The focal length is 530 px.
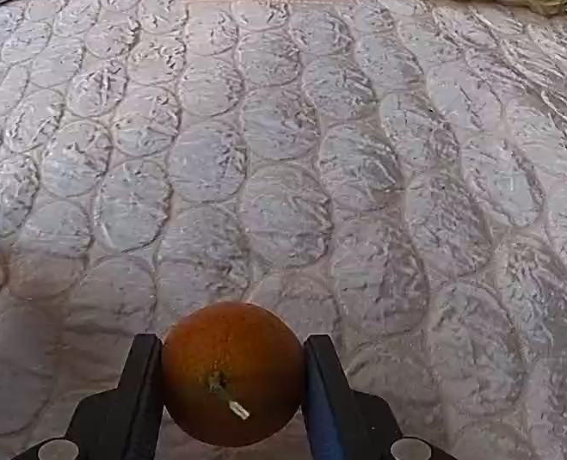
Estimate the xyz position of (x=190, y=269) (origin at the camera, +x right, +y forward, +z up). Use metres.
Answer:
(-0.029, 0.167, -0.013)

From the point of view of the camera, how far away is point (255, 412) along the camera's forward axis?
100mm

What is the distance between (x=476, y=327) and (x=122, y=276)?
112mm

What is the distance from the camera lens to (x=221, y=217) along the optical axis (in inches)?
7.07

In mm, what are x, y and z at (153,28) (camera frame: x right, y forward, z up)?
(-67, 262, 107)

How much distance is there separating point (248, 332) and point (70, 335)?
7.5 centimetres

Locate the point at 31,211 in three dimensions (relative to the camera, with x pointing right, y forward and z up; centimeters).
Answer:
(-9.5, 18.4, 0.7)

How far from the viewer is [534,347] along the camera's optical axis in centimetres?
14.6

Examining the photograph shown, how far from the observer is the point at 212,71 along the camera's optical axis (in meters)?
0.233

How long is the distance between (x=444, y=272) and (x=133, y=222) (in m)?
0.106

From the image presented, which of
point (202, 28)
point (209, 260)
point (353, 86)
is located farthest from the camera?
point (202, 28)

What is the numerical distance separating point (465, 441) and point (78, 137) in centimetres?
18.4

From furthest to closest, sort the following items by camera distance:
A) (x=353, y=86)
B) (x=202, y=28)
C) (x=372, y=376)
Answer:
(x=202, y=28)
(x=353, y=86)
(x=372, y=376)

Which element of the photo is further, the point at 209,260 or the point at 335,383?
the point at 209,260

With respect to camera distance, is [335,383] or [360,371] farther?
[360,371]

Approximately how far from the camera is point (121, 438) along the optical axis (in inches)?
3.02

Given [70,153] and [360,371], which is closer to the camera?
[360,371]

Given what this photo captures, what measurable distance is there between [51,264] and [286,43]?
5.98 inches

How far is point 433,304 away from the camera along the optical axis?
157 millimetres

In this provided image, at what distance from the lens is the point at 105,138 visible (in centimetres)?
20.8

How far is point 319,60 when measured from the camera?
23.8 centimetres

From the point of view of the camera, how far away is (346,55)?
0.789 ft

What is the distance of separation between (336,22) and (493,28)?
0.086 meters
